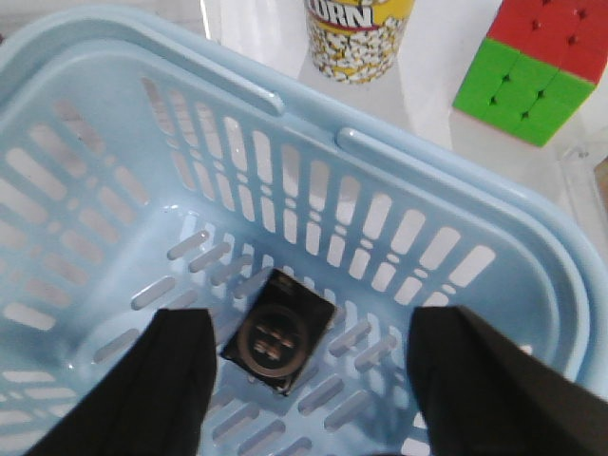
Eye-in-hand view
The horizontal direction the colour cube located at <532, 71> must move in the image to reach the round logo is left.
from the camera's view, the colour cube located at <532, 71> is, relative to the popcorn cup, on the right.
